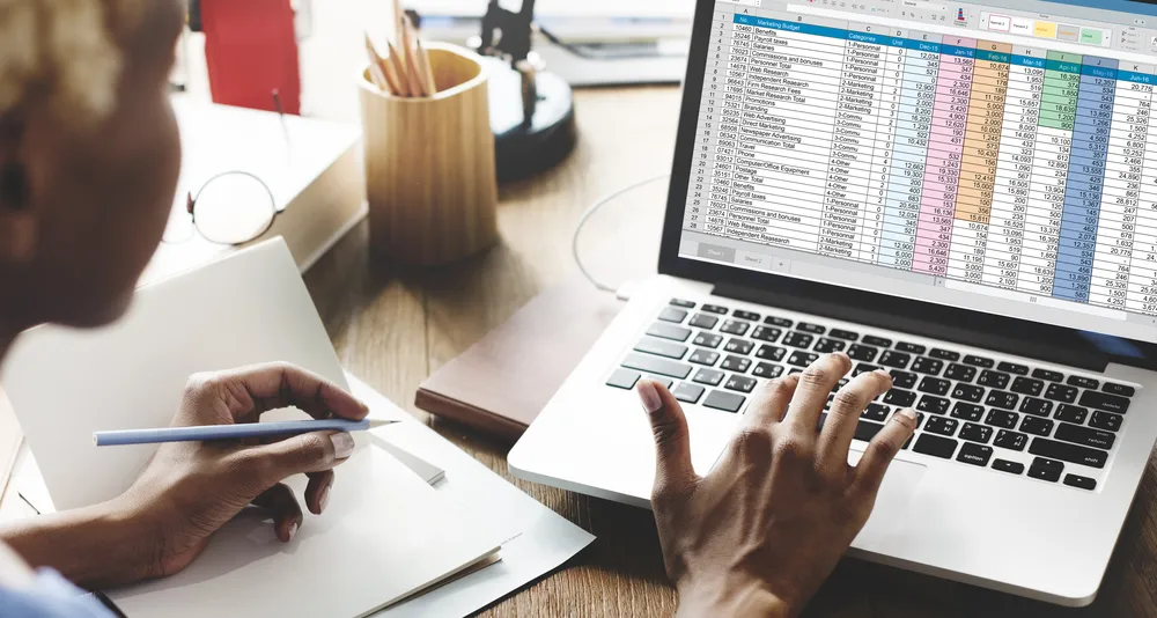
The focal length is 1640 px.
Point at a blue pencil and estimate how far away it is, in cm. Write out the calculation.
Position in the image: (234, 431)
Endpoints: (93, 440), (398, 421)
Size in the image = sqrt((398 - 93)^2 + (440 - 421)^2) = 306 px
Actual size: about 15.7 cm
Depth = focal length * actual size / size in the image = 1640 * 15.7 / 306 = 84.1 cm
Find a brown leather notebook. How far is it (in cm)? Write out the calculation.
Position in the image: (521, 361)
Endpoints: (444, 417), (611, 294)
Size in the image = sqrt((611 - 444)^2 + (417 - 294)^2) = 207 px
Actual size: about 12.5 cm
Depth = focal length * actual size / size in the image = 1640 * 12.5 / 207 = 99.0 cm
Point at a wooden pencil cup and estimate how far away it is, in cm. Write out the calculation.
Position in the image: (432, 166)
Endpoints: (425, 265), (439, 45)
Size in the image = sqrt((439 - 425)^2 + (265 - 45)^2) = 220 px
Actual size: about 14.5 cm
Depth = focal length * actual size / size in the image = 1640 * 14.5 / 220 = 108.1 cm
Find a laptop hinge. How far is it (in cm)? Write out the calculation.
Position in the image: (929, 321)
Endpoints: (717, 286), (1134, 359)
Size in the image = sqrt((1134 - 717)^2 + (359 - 286)^2) = 423 px
Actual size: about 24.5 cm
Depth = focal length * actual size / size in the image = 1640 * 24.5 / 423 = 95.0 cm
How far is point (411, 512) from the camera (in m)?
0.88
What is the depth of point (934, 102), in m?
0.94
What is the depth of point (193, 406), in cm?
87.5
